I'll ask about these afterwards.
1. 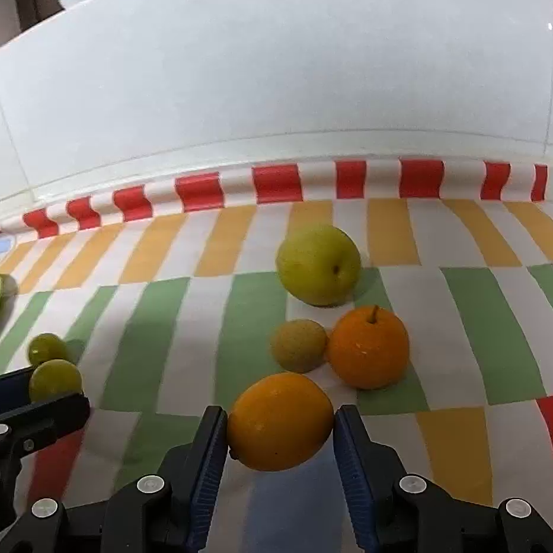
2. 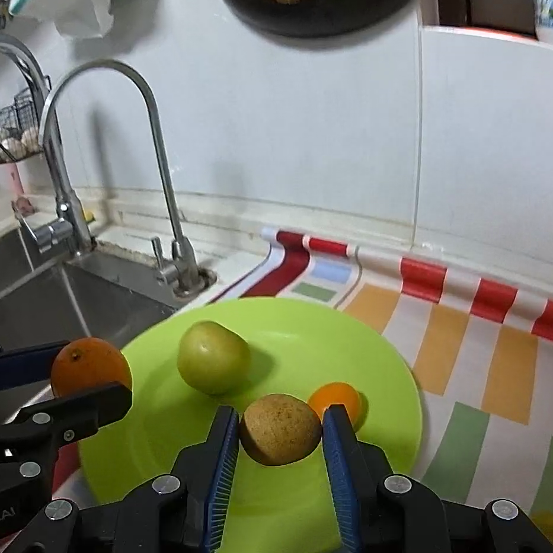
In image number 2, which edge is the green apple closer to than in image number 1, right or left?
left
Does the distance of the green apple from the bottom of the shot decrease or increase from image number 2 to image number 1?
increase
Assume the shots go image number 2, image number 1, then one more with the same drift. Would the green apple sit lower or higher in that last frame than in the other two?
higher
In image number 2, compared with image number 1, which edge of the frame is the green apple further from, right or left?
right
